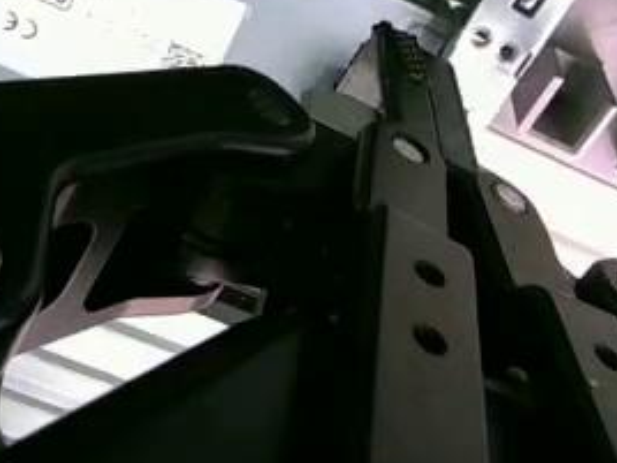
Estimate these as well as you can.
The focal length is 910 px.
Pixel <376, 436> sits 2.8 inches from the camera.
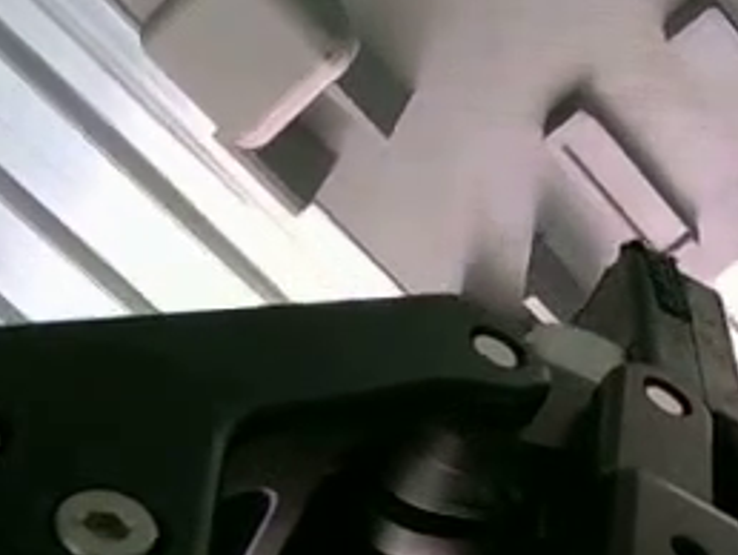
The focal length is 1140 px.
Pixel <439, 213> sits 14.6 inches from the camera.
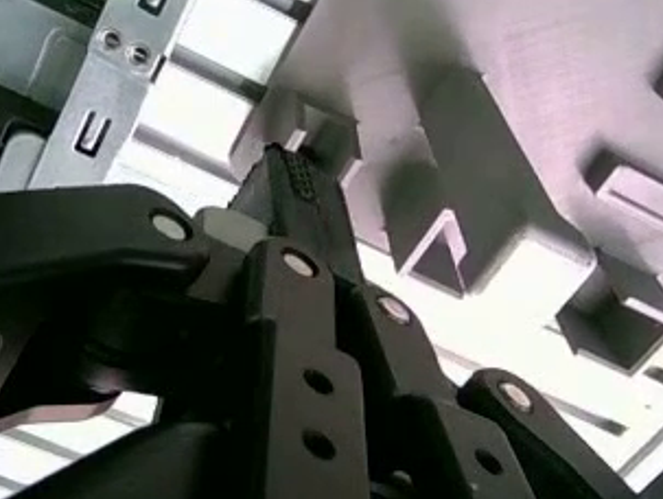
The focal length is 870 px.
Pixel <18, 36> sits 7.7 inches from the camera.
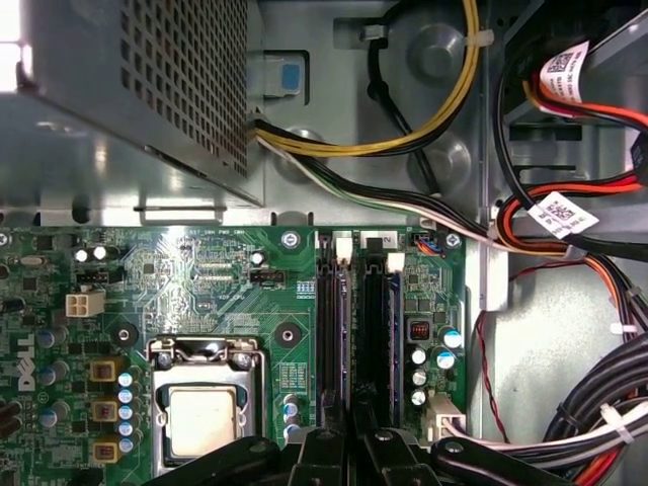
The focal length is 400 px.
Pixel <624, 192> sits 4.4 inches from the camera.
